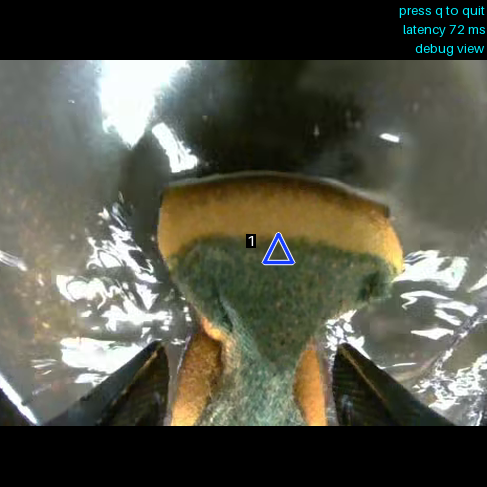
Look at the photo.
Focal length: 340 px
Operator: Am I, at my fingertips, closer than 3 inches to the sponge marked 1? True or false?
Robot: True.
